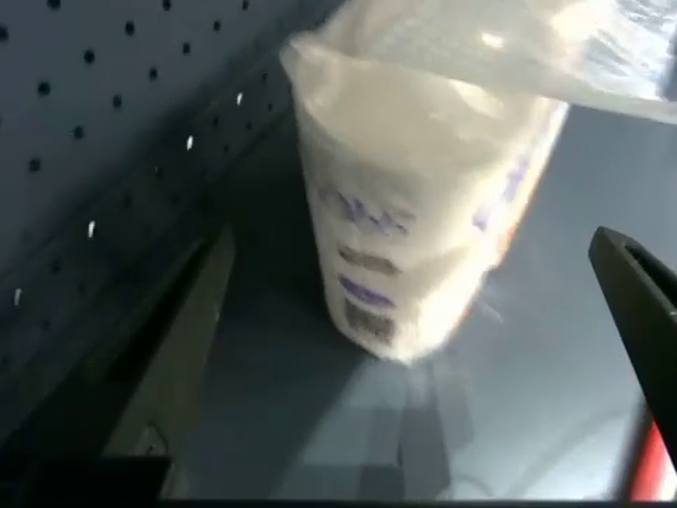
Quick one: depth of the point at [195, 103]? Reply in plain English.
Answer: That's 294 millimetres.
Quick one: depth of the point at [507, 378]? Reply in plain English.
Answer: That's 232 millimetres.
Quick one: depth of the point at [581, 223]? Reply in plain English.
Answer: That's 273 millimetres.
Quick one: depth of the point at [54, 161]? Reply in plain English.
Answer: That's 242 millimetres.
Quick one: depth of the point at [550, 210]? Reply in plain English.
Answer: That's 282 millimetres.
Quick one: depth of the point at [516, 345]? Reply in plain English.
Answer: That's 241 millimetres.
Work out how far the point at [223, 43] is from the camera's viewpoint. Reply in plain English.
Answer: 294 millimetres, roughly.
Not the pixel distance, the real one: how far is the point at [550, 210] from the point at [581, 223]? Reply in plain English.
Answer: I'd say 20 millimetres.
